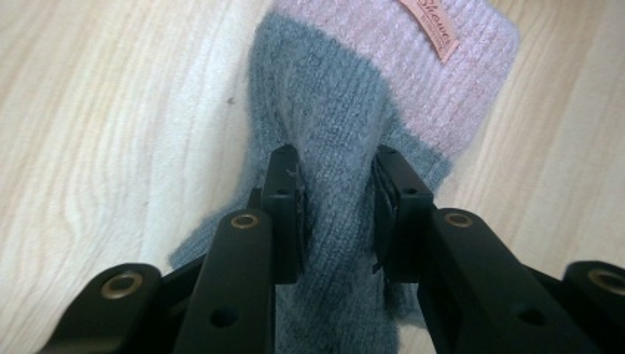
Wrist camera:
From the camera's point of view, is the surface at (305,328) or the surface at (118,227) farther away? The surface at (118,227)
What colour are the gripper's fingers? Black
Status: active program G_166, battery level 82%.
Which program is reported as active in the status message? The active program is reported as G_166.
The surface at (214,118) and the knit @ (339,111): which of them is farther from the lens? The surface at (214,118)
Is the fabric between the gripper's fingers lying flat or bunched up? The fabric between the fingers is bunched up.
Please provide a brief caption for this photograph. Gripper holding a knitted item
